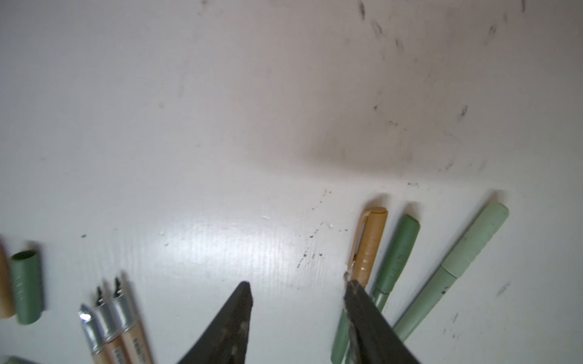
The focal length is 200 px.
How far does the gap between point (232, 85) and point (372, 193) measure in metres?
0.121

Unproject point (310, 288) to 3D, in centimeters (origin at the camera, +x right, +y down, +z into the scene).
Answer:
(1.0, 8.6, 16.9)

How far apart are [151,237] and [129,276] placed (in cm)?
4.0

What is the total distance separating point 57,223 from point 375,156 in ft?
0.802

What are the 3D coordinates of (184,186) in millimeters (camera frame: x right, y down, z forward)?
(-85, 7, 150)

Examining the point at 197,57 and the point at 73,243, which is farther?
the point at 73,243

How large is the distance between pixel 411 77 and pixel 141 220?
0.217 m

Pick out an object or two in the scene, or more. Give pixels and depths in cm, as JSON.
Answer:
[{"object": "tan-capped pen", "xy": [369, 243], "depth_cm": 14.7}, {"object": "dark green pen", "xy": [398, 252], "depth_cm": 14.8}]

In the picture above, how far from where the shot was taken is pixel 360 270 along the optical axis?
0.154 m

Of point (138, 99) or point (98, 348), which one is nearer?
point (138, 99)

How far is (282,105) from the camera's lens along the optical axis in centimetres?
13.8

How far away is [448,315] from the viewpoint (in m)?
0.174

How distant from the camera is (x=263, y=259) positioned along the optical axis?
16.3 centimetres

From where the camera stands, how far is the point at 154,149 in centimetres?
14.4

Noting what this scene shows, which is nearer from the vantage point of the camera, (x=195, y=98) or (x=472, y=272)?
(x=195, y=98)

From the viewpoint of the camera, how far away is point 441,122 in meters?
0.140

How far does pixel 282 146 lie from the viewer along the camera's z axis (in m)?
0.144

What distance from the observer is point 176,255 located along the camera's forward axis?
16.2 centimetres
